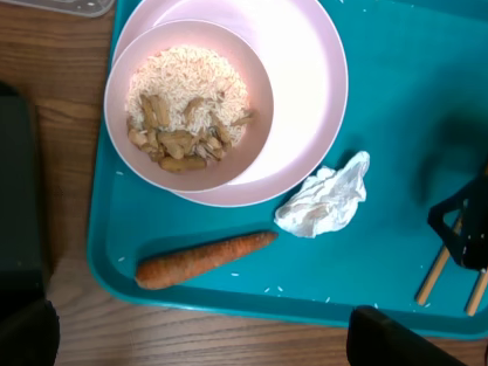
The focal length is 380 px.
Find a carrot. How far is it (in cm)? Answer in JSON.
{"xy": [163, 271], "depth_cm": 31.9}
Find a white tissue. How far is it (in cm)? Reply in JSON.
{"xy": [316, 213], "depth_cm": 32.0}
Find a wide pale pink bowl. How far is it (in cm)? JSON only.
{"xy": [186, 32], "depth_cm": 27.0}
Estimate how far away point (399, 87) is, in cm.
32.8
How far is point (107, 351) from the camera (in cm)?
35.2
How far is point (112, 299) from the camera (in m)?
0.343
